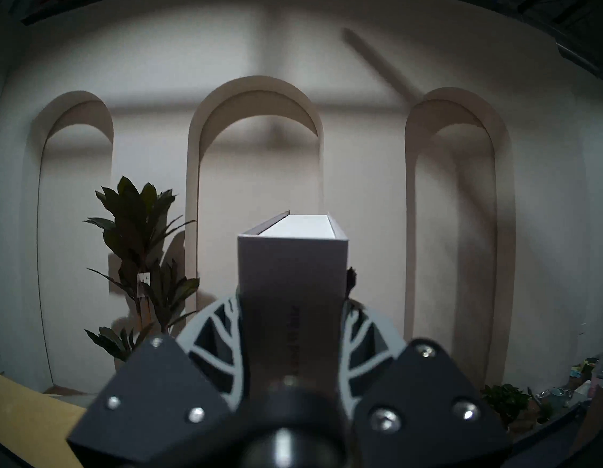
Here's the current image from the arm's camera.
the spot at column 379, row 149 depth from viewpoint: 1.50 m
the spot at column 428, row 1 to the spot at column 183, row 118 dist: 1.88 m
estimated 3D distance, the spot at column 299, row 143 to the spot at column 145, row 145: 0.95 m
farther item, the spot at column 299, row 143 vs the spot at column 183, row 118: the spot at column 299, row 143
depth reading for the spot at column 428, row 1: 1.51 m
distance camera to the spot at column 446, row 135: 1.72 m
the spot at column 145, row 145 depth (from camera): 1.43 m
